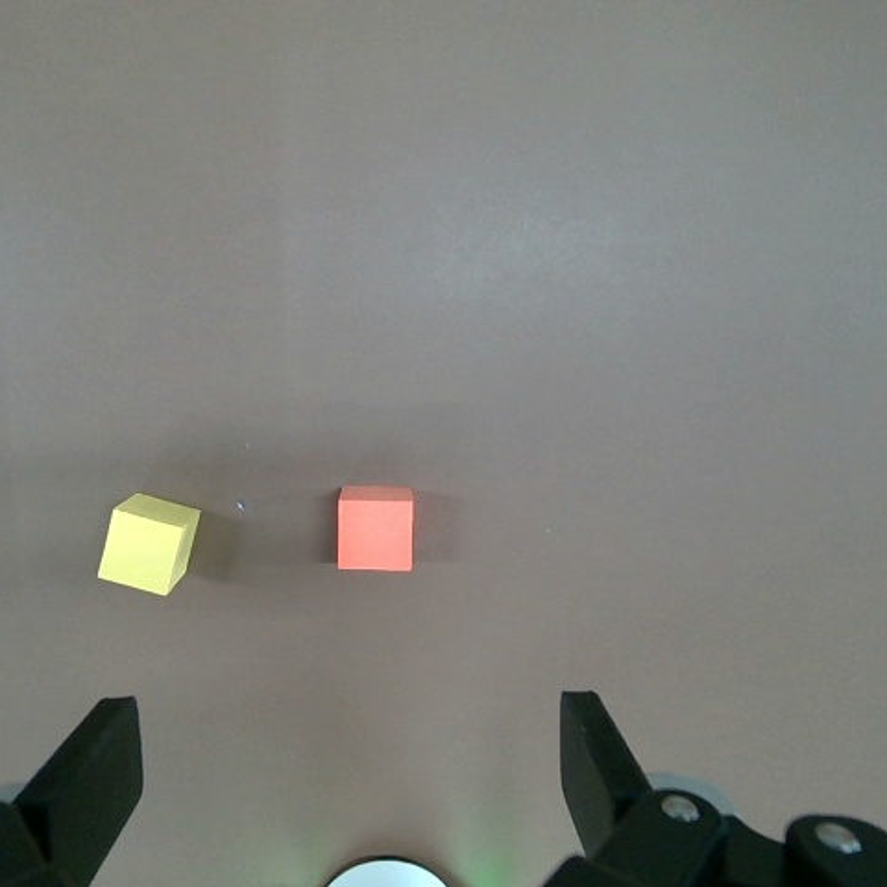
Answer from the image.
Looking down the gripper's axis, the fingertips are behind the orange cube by 42.9 cm.
